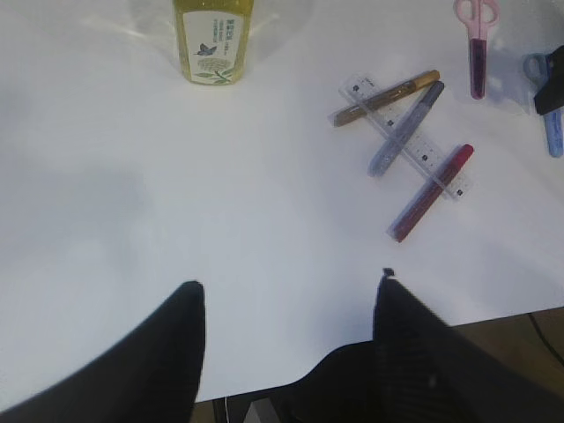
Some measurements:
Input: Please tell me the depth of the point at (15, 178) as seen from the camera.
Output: about 38.4 cm
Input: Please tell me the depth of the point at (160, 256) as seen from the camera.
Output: about 39.3 cm
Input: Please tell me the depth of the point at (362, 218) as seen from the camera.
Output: about 43.3 cm
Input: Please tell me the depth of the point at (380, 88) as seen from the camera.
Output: about 45.8 cm
